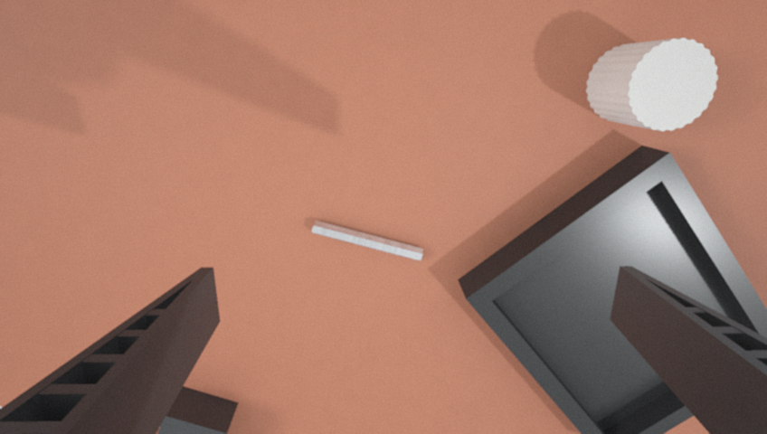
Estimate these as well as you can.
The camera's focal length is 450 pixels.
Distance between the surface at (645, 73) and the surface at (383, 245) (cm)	11.7 cm
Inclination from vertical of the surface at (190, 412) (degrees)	0 deg
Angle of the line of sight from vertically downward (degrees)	18 deg
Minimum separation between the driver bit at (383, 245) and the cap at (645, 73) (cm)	9.2 cm
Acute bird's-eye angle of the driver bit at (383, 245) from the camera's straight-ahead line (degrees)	69 deg
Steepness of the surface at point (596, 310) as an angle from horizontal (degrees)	0 deg
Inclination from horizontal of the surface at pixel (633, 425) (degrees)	90 deg
